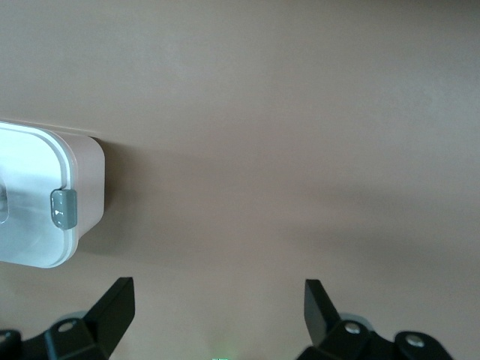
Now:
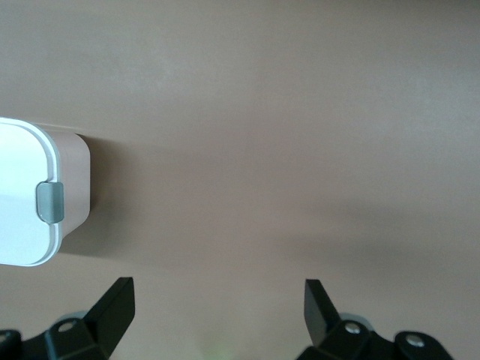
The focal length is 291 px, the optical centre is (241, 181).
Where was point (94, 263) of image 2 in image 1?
[107, 262]
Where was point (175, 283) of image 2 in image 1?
[185, 284]
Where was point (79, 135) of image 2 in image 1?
[94, 138]
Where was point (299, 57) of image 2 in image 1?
[315, 65]
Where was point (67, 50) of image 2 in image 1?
[82, 54]
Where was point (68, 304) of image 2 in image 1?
[82, 299]
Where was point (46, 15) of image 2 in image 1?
[63, 19]
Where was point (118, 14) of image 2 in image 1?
[133, 19]
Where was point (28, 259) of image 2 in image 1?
[45, 262]
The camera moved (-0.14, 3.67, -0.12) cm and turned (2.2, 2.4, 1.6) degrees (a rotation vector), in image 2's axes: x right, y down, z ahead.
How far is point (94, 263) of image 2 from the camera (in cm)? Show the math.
Same point in image 1: (107, 262)
Lens distortion: small
Without the rotation = (107, 262) rotated by (-2.2, -2.4, -1.6) degrees = (93, 280)
Disparity in y = 280 - 263 = 17 px
Pixels from centre = 280 - 181 = 99 px
Depth = (focal length * move down - pixels from centre * move ahead) / disparity = (291 * 3.67 - 99 * (-0.12)) / 17 = (1067.97 - (-11.88)) / 17 = 1079.85 / 17 = 63.5 cm
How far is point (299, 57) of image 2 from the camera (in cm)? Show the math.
Same point in image 1: (315, 65)
Lens distortion: small
Without the rotation = (315, 65) rotated by (-2.2, -2.4, -1.6) degrees = (298, 77)
Disparity in y = 77 - 57 = 20 px
Pixels from centre = 77 - 181 = -104 px
Depth = (focal length * move down - pixels from centre * move ahead) / disparity = (291 * 3.67 - (-104) * (-0.12)) / 20 = (1067.97 - 12.48) / 20 = 1055.49 / 20 = 52.8 cm
